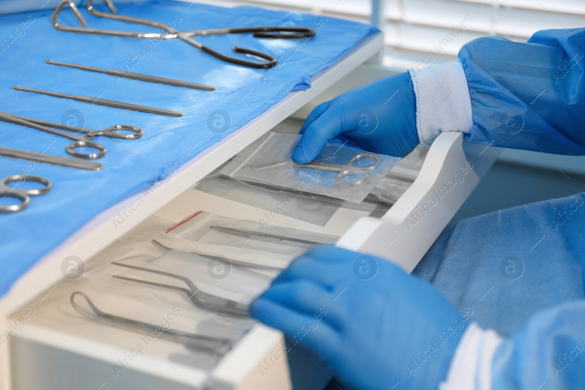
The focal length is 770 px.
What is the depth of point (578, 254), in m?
0.734
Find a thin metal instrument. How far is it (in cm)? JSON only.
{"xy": [137, 76], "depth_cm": 79.1}
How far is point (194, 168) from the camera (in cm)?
66.6
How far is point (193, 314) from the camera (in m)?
0.639
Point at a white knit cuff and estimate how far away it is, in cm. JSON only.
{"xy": [441, 100], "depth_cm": 82.0}
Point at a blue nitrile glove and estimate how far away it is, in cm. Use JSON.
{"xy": [365, 120], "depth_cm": 84.0}
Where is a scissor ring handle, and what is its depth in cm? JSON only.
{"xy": [125, 128], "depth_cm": 68.8}
